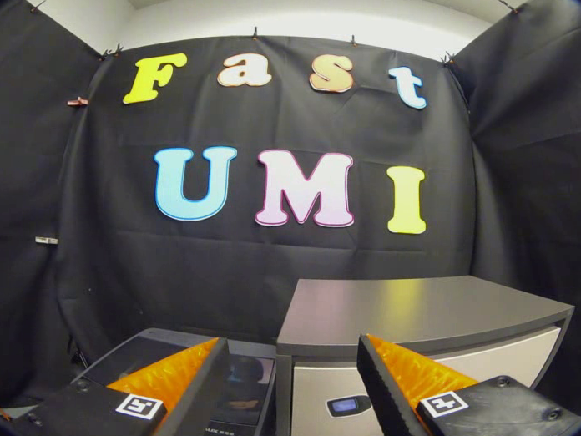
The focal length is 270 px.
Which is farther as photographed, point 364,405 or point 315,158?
point 315,158

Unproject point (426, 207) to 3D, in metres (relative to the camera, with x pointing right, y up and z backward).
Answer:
(0.545, 0.051, -0.998)

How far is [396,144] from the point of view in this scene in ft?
3.39

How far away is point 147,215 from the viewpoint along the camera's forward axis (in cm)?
92.7

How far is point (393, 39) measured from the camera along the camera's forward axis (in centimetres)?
107.9

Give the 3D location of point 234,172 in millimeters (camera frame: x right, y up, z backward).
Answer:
(-202, 191, -971)

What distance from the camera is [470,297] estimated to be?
0.34 metres

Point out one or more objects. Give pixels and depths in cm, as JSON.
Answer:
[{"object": "taller pale cabinet", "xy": [423, 310], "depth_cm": 30.6}, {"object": "black cloth wall", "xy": [257, 281], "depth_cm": 94.1}, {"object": "low dark machine", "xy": [247, 398], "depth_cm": 39.2}]

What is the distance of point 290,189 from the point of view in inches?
38.71

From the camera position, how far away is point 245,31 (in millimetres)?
1042

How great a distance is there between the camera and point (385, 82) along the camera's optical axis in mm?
1053

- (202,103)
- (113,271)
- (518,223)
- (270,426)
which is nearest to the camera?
(270,426)

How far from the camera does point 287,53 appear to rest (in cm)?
104.4

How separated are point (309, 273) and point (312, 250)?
3.83 inches

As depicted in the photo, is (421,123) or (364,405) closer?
(364,405)

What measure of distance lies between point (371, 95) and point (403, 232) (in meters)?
0.68

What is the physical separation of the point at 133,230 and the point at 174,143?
0.41 m

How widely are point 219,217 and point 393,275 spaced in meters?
0.69
